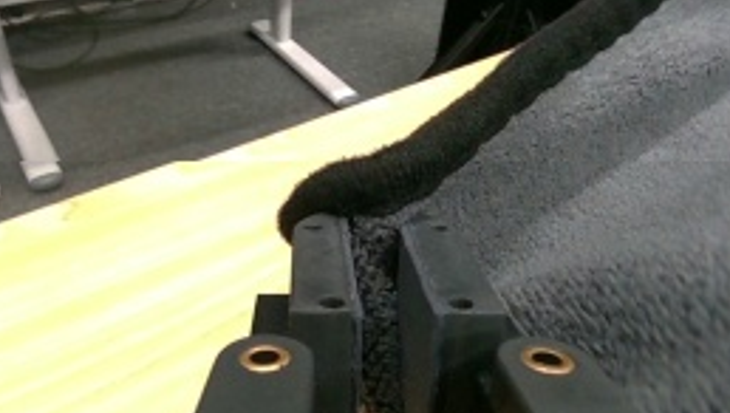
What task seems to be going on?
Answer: The gripper seems to be grasping a grey cloth near its edge, perhaps to move or fold it.
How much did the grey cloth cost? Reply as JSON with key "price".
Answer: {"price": "can't tell from the photo"}
Tell me how far into the scene pixel 666,162 sits, measured from the camera. Roughly is fine. Spell it out.
Answer: fourteen centimetres
Which object lies further away from the lens, pixel 394,83 or the dark rolled hem seen at 499,103?
Answer: pixel 394,83
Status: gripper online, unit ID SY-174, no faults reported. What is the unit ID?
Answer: SY-174
What is the distance between the camera and pixel 346,72? Roughly is fine. Spell it out.
Answer: one hundred seventy-six centimetres
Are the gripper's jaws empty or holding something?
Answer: Holding grey fabric
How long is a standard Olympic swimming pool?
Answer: 50 metres
